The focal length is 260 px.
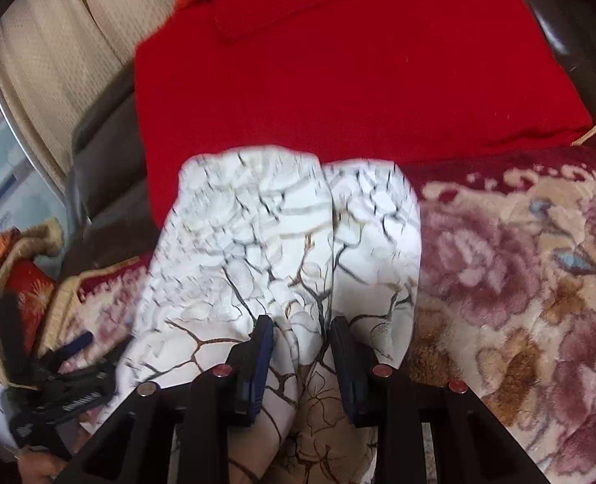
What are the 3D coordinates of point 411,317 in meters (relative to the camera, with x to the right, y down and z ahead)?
(0.058, 0.038, 0.118)

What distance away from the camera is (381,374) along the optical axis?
0.073 m

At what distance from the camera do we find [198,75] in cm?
38.1

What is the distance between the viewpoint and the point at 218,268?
0.172 meters

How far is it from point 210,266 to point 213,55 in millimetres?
433

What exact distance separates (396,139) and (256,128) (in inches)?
8.65

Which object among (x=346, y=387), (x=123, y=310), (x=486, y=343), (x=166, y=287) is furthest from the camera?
(x=123, y=310)

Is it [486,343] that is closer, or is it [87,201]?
[486,343]

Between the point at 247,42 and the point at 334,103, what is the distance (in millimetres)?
215

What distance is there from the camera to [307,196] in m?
0.182

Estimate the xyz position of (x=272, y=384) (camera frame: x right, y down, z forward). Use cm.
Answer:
(-1.1, 6.1, 9.7)

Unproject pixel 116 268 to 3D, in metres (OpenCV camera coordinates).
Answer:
(-0.453, 0.059, 0.516)

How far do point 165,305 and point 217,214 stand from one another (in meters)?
0.092

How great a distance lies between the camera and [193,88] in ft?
1.268

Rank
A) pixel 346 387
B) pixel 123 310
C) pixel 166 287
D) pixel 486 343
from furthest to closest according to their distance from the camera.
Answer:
pixel 123 310
pixel 166 287
pixel 486 343
pixel 346 387

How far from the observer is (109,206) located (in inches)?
23.53

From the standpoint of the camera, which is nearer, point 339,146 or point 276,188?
point 276,188

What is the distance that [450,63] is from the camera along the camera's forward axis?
10.29 inches

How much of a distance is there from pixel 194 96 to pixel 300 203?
1.228 feet

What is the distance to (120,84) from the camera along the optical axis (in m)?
0.482

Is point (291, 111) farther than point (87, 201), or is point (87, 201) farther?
point (87, 201)

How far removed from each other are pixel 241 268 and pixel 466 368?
150mm

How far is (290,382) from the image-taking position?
102 millimetres
